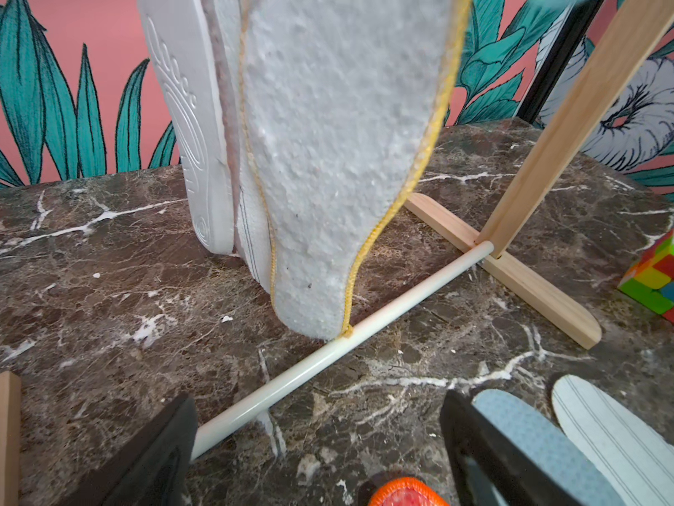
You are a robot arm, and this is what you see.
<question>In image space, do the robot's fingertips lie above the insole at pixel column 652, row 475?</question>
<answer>Yes.</answer>
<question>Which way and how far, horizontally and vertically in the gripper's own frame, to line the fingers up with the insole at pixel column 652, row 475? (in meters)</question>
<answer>The gripper should go 0.227 meters right and 0.128 meters down.</answer>
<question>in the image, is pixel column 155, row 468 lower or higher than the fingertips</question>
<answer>Pixel column 155, row 468 is lower in the image.</answer>
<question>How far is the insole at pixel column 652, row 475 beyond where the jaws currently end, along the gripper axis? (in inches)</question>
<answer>Approx. 1.7 inches.</answer>
